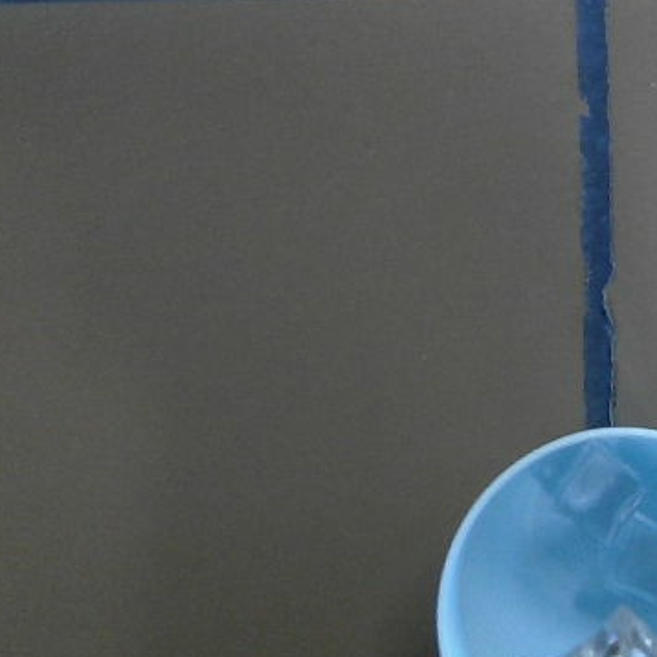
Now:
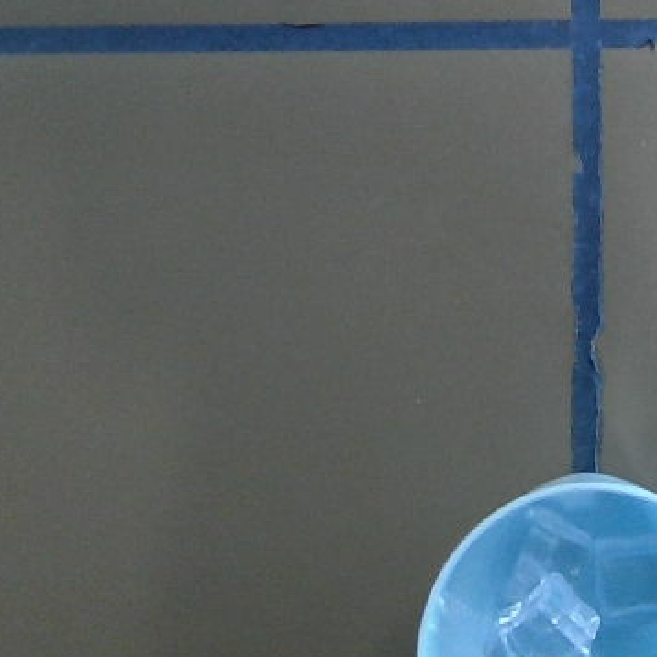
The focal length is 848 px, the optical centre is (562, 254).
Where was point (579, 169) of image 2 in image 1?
[586, 113]
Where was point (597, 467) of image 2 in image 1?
[612, 421]
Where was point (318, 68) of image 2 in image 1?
[310, 13]
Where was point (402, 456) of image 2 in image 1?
[410, 415]
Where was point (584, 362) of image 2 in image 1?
[596, 313]
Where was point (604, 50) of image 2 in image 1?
out of view
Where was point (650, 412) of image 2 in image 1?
out of view
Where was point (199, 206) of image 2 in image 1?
[188, 160]
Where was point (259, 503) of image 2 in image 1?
[262, 468]
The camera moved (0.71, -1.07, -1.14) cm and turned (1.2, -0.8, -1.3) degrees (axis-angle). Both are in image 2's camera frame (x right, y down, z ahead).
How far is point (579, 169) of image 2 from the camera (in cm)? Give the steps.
Same point in image 1: (586, 113)
Lens distortion: small
With the camera's turn undone = (586, 113) rotated by (-1.2, 0.8, 1.3) degrees = (601, 132)
Disparity in y = 132 - 169 = -37 px
Pixels from centre = 132 - 254 = -122 px
Depth = (focal length * move down - pixels from centre * move ahead) / disparity = (848 * (-1.07) - (-122) * (-1.14)) / (-37) = (-907.36 - 139.08) / (-37) = -1046.44 / (-37) = 28.3 cm
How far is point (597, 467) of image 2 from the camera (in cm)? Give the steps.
Same point in image 1: (612, 421)
Lens distortion: small
With the camera's turn undone = (612, 421) rotated by (-1.2, 0.8, 1.3) degrees = (620, 441)
Disparity in y = 441 - 467 = -26 px
Pixels from centre = 441 - 254 = 187 px
Depth = (focal length * move down - pixels from centre * move ahead) / disparity = (848 * (-1.07) - 187 * (-1.14)) / (-26) = (-907.36 - (-213.18)) / (-26) = -694.18 / (-26) = 26.7 cm
